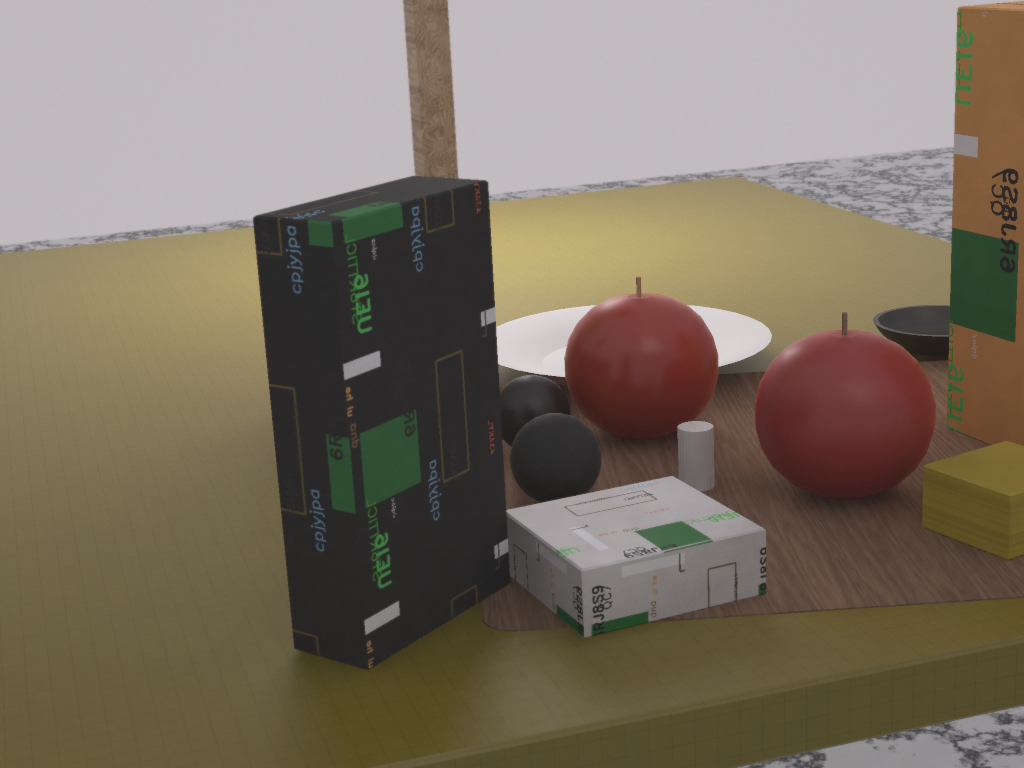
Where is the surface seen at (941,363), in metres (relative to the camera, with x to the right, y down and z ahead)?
(0.252, -0.012, 0.957)

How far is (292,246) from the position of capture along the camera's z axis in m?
0.570

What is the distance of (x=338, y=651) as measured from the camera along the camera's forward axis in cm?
61.1

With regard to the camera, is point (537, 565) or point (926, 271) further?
point (926, 271)

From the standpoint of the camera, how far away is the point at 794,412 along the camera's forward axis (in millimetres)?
721

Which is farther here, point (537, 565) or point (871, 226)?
point (871, 226)

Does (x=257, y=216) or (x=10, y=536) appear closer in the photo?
(x=257, y=216)

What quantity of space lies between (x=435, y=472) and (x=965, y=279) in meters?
0.327

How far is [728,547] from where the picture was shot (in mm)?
639

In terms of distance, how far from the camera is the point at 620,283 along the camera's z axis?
47.46 inches

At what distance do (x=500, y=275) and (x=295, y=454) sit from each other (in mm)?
669

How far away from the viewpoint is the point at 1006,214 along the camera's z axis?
774 millimetres

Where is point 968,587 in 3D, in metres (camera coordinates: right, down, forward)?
(0.182, 0.081, 0.649)

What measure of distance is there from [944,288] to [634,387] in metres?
0.412

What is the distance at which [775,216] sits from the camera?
1.427 metres

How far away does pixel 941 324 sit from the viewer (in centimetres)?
101.3

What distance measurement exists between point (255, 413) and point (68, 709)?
0.359 metres
